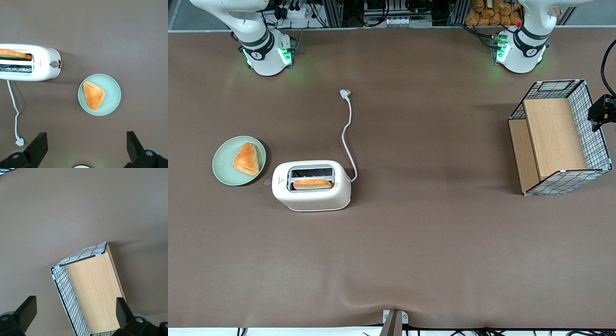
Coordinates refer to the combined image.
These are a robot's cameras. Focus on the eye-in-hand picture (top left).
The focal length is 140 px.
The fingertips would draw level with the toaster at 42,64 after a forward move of 12.8 inches.
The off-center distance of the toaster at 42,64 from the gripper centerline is 7.1 inches to the left.
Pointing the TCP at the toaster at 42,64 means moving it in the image up.
